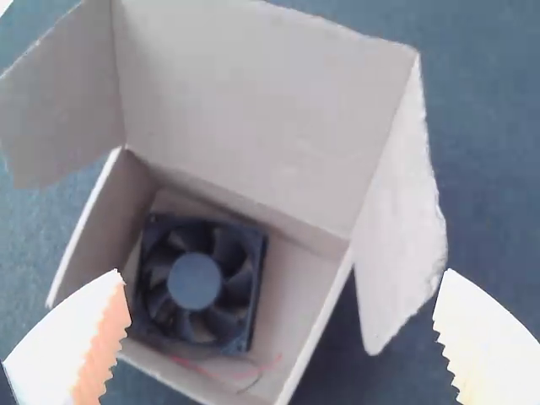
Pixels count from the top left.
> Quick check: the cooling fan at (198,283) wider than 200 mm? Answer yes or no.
No.
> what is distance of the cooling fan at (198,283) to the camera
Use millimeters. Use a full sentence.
The distance between the camera and the cooling fan at (198,283) comes out to 325 mm.
